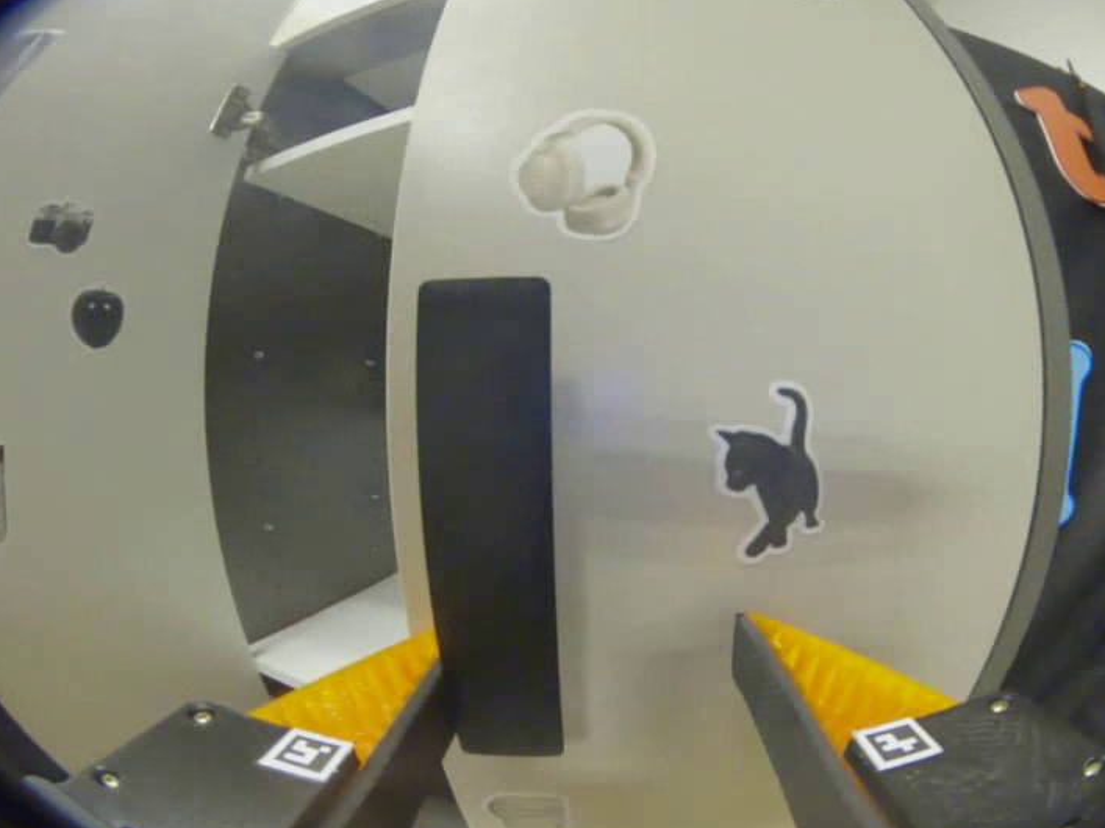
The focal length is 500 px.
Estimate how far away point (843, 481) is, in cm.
14.6
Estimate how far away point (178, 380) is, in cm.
24.0
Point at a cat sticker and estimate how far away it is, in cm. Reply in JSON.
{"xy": [774, 471], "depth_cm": 14.6}
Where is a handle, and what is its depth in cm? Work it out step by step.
Location: (485, 500)
Opposite edges: (423, 519), (553, 516)
Size in pixels = √((553 − 423)² + (519 − 516)²) = 130 px
Real size ≈ 3.1 cm
Depth = focal length × real size / size in pixels = 500 × 3.1 / 130 = 11.9 cm
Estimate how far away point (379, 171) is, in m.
0.32
